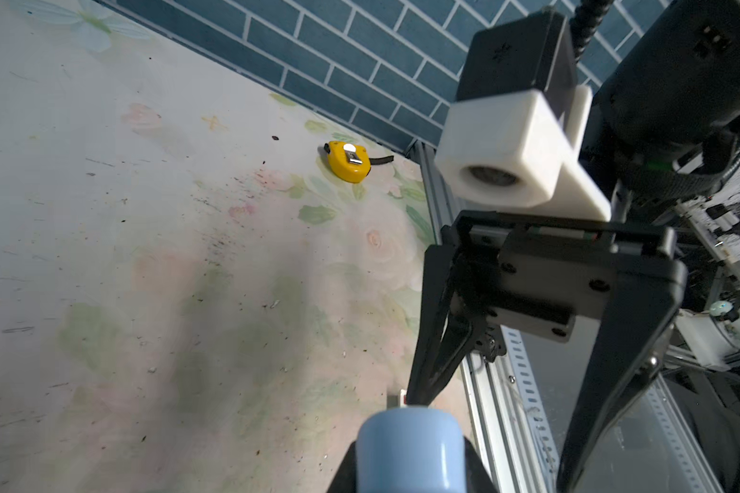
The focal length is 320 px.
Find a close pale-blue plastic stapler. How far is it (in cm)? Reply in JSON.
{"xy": [411, 465], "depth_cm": 7.1}
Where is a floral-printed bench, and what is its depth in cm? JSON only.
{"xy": [111, 252], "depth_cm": 25.1}
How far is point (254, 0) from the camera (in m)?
0.445
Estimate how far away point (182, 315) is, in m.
0.254
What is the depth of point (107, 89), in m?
0.325
